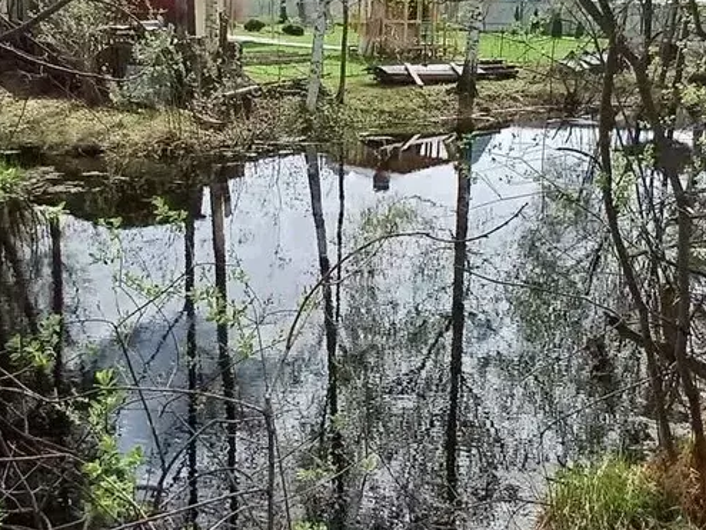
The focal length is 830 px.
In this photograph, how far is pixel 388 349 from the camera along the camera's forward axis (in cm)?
603

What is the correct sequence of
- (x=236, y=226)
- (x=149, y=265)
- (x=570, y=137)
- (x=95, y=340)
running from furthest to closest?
(x=570, y=137), (x=236, y=226), (x=149, y=265), (x=95, y=340)

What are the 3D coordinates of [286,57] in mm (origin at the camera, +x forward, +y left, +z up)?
(21224, 1726, 5358)

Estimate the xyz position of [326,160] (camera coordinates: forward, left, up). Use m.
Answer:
(12.87, 0.42, 1.63)

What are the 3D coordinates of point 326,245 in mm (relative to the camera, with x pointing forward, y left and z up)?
(8502, 276, 213)

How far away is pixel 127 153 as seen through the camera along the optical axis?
12.2 meters

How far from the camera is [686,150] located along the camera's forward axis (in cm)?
474

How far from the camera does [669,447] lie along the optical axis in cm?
373

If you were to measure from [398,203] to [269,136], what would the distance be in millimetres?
4416

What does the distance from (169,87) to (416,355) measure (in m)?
8.97

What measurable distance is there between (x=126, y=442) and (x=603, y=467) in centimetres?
276

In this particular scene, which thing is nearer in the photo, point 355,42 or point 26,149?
point 26,149

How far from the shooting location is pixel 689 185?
3785mm

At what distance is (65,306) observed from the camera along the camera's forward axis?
22.7ft

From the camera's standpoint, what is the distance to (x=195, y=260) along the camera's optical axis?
8050 millimetres

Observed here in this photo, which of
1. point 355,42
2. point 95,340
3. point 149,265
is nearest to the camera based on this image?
point 95,340

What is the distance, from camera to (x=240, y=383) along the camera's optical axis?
5641 millimetres

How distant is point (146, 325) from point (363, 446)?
2.57 meters

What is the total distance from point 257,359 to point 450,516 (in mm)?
2126

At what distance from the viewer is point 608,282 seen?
6.38 meters

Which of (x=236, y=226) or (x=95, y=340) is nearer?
(x=95, y=340)

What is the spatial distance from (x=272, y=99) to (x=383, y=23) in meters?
8.14

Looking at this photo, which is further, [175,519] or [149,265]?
[149,265]
